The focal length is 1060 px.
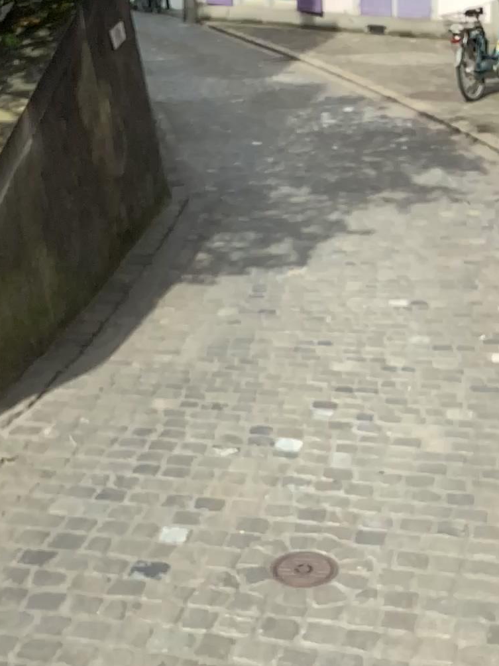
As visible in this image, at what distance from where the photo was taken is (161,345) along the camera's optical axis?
4741mm

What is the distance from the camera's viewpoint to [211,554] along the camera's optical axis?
299cm

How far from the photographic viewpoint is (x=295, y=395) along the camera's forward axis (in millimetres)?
4167

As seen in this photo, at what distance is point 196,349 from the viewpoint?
467cm

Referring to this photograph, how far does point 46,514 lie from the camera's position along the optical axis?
322cm

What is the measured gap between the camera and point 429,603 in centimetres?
272

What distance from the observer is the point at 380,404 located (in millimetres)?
4064

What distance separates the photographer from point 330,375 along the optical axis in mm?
4381

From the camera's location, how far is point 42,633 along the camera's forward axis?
2.64 metres

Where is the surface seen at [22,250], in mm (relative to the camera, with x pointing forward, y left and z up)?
(4521, 953, 345)

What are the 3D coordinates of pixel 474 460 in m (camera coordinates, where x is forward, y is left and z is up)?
(3.56, -0.76, -0.43)
